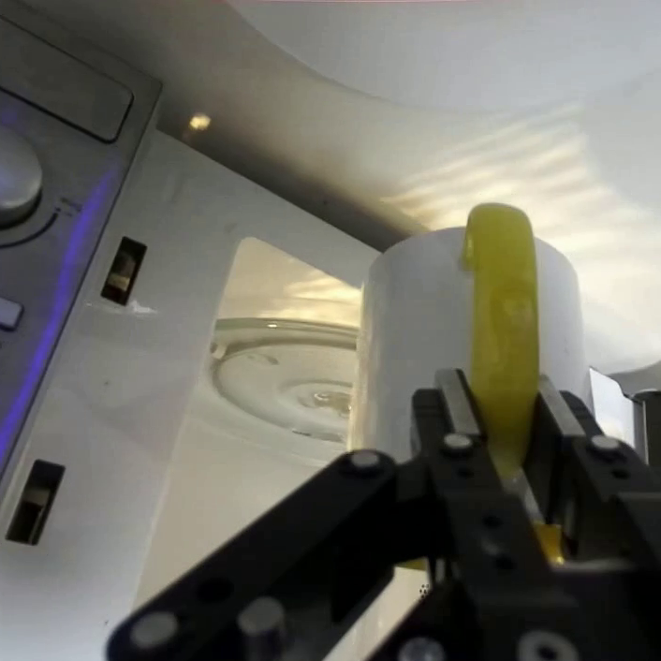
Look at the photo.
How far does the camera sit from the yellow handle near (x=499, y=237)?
About 170 mm from the camera.
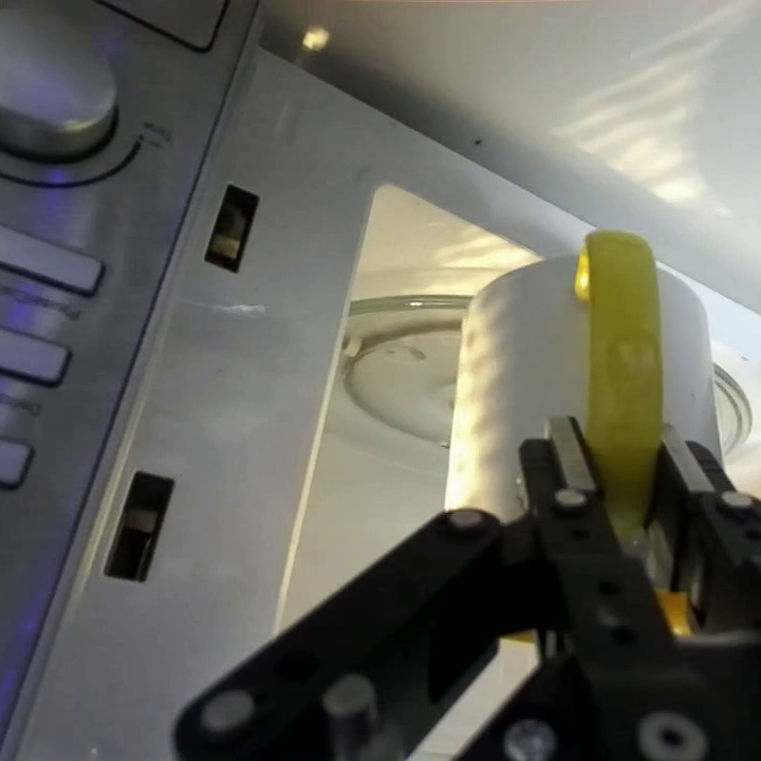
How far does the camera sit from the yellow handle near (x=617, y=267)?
About 170 mm from the camera.
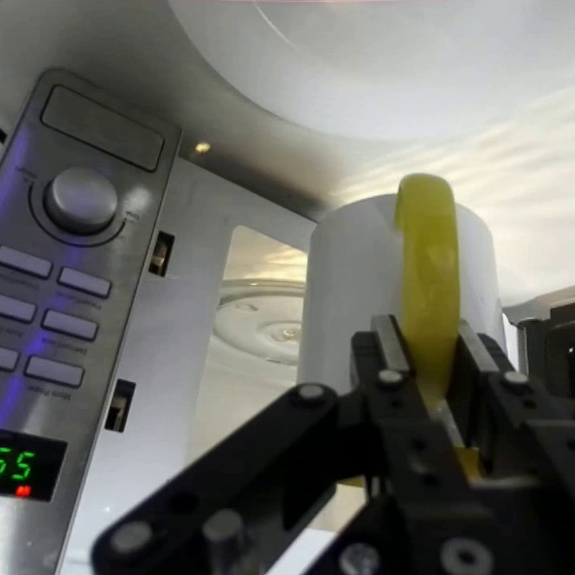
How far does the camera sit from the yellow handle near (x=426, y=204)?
About 170 mm from the camera.
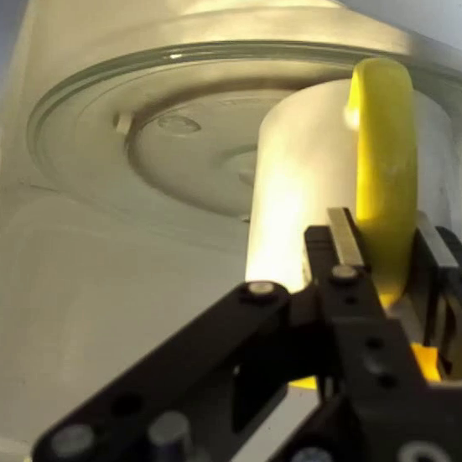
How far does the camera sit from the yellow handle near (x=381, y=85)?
About 168 mm from the camera.
